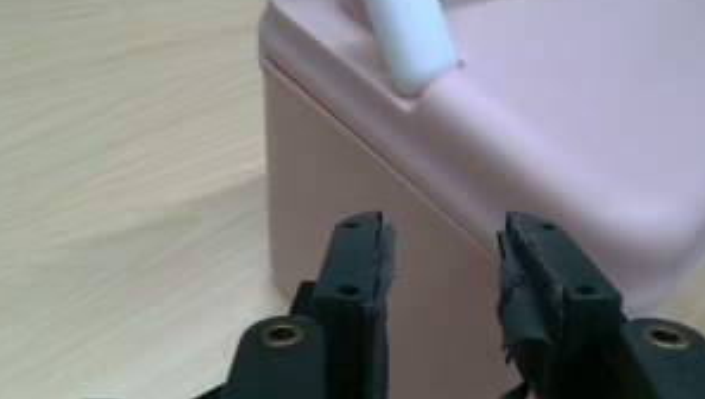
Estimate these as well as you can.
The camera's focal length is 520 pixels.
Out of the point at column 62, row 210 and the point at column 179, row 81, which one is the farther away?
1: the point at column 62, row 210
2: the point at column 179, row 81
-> 2
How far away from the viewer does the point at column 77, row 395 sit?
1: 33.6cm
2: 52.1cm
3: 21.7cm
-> 3
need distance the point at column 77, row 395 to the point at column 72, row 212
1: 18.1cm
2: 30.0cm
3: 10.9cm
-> 3
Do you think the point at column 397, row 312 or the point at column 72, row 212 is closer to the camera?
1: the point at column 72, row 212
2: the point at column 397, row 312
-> 2
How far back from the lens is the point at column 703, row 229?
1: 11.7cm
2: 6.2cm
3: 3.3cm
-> 1
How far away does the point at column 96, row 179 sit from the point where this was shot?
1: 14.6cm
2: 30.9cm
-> 2
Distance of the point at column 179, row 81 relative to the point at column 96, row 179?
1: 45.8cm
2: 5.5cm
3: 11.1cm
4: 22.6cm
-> 3
